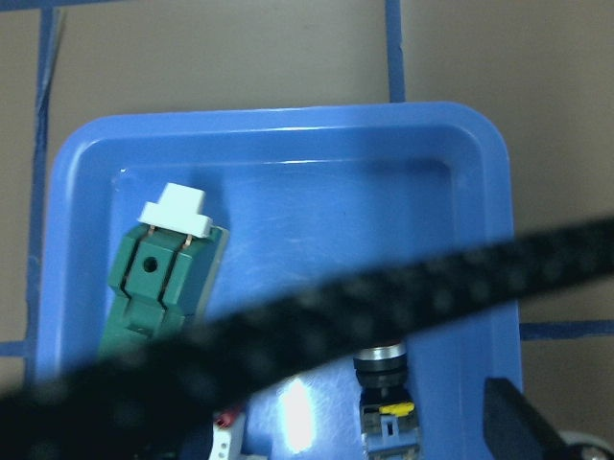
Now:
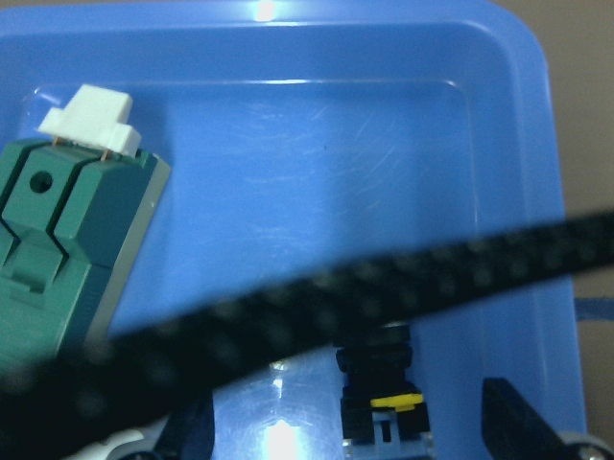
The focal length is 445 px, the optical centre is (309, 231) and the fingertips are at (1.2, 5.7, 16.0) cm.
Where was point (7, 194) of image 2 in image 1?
[126, 272]
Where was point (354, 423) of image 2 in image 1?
[368, 422]
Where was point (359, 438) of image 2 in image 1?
[372, 432]
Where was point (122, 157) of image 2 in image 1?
[201, 238]
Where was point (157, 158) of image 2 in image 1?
[222, 229]
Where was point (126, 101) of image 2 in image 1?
[201, 196]
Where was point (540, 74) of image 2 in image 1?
[502, 159]
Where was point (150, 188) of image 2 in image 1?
[217, 252]
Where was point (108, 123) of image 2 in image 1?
[191, 214]
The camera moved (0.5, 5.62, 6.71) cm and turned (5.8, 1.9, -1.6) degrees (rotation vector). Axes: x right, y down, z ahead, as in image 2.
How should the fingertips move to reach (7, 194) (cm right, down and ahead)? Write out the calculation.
Same point in image 1: (126, 272)
Lens distortion: small
With the camera's turn undone = (126, 272) rotated by (-5.8, -1.9, 1.6) degrees = (104, 313)
Parallax in y = 313 − 194 = 119 px
Pixels from centre = 313 − 231 = 82 px
Depth = (focal length × move down − pixels from centre × move ahead) ÷ parallax = (445 × 5.62 − 82 × 6.71) ÷ 119 = (2500.9 − 550.22) ÷ 119 = 1950.68 ÷ 119 = 16.4 cm
Right of the camera = (x − centre x) × depth ÷ focal length = (7 − 309) × 16.4 ÷ 445 = -11.1 cm
Down from the camera = (y − centre y) × depth ÷ focal length = (194 − 231) × 16.4 ÷ 445 = -1.4 cm
From the fingertips = (right, down, depth) − fingertips = (-11.1, -1.4, 16.4) − (1.2, 5.7, 16.0) = (-12.3, -7.1, 0.4) cm
Is that point where the fingertips would close? no
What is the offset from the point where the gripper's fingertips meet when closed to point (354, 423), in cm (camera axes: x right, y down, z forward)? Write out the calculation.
Same point in image 1: (368, 422)
Lens distortion: small
With the camera's turn undone = (368, 422) rotated by (-5.8, -1.9, 1.6) degrees = (349, 479)
Parallax in y = 479 − 423 = 56 px
Pixels from centre = 479 − 231 = 248 px
Depth = (focal length × move down − pixels from centre × move ahead) ÷ parallax = (445 × 5.62 − 248 × 6.71) ÷ 56 = (2500.9 − 1664.08) ÷ 56 = 836.82 ÷ 56 = 14.9 cm
Right of the camera = (x − centre x) × depth ÷ focal length = (354 − 309) × 14.9 ÷ 445 = 1.5 cm
Down from the camera = (y − centre y) × depth ÷ focal length = (423 − 231) × 14.9 ÷ 445 = 6.4 cm
From the fingertips = (right, down, depth) − fingertips = (1.5, 6.4, 14.9) − (1.2, 5.7, 16.0) = (0.3, 0.7, -1.1) cm
Is that point where the fingertips would close? yes
